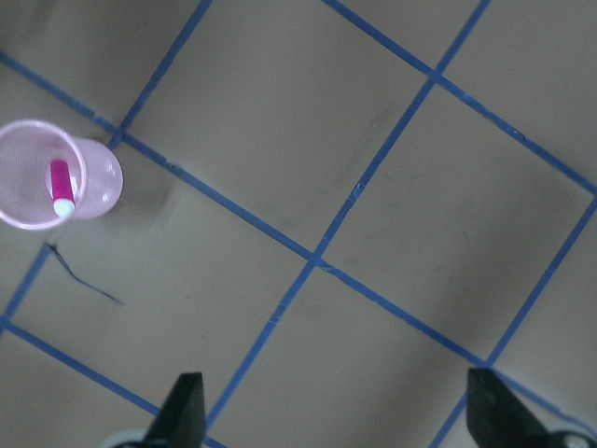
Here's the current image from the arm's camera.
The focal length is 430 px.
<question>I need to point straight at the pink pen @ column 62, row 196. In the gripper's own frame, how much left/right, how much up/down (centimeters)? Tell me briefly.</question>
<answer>It's 20.8 cm to the left and 5.8 cm up.</answer>
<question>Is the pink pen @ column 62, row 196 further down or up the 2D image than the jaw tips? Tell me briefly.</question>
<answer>The pink pen @ column 62, row 196 is further up in the 2D image.</answer>
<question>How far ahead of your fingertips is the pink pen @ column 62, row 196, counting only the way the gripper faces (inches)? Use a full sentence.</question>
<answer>The forward offset of the pink pen @ column 62, row 196 from the gripper's fingertips along the approach axis is 8.0 in.</answer>
